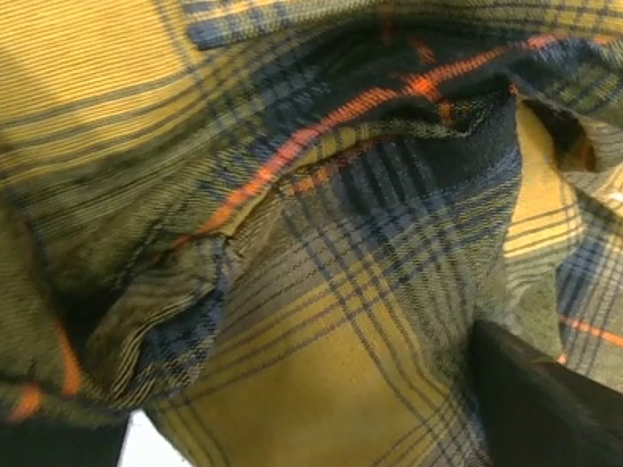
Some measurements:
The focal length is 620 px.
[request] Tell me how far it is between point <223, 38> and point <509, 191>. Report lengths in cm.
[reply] 6.3
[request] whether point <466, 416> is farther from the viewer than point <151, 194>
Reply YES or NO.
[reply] YES
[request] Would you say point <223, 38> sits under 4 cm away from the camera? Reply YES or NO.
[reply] NO
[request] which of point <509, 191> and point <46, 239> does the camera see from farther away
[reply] point <509, 191>
